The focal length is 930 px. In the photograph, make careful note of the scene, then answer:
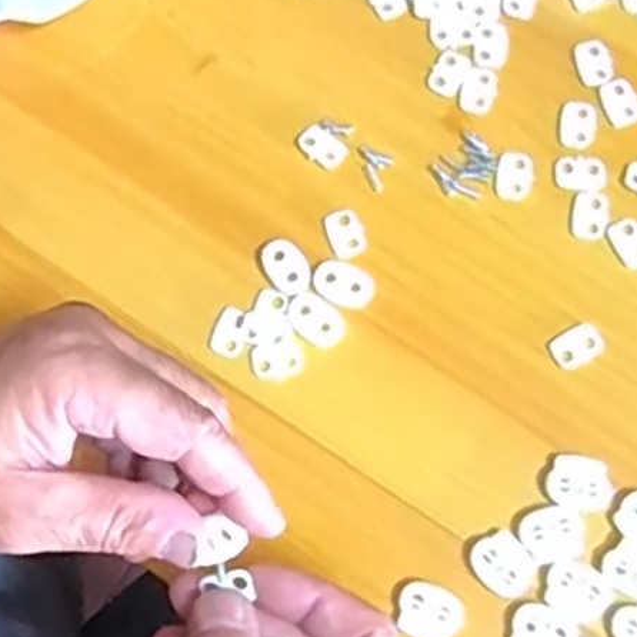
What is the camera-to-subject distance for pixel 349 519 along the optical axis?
349 mm

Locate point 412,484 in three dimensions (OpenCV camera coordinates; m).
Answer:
(0.035, 0.063, 0.353)

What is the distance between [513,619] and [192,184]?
0.206 metres

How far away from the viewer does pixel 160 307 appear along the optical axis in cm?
36.4

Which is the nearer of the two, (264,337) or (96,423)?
(96,423)

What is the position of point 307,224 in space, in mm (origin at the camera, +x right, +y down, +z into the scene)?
(-5, -37, 374)

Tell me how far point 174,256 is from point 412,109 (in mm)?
114

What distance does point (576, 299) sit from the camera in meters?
0.371

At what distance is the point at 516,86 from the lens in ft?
1.284

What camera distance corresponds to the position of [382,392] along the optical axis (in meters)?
0.360

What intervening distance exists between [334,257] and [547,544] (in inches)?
5.26

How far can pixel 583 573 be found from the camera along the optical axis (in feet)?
1.122

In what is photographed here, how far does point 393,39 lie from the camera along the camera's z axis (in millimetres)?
396

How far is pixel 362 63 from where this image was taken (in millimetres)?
393

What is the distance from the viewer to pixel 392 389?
36.0cm

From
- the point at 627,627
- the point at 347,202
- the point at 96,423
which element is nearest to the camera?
the point at 96,423

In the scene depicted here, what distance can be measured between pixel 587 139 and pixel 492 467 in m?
0.138

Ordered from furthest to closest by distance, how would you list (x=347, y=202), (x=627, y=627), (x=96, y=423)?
1. (x=347, y=202)
2. (x=627, y=627)
3. (x=96, y=423)

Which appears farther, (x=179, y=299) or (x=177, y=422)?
(x=179, y=299)

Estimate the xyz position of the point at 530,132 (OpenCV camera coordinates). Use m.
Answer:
(0.084, -0.074, 0.386)

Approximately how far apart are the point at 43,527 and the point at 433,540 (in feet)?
0.484

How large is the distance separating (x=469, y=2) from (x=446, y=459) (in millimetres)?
190

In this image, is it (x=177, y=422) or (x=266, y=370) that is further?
(x=266, y=370)
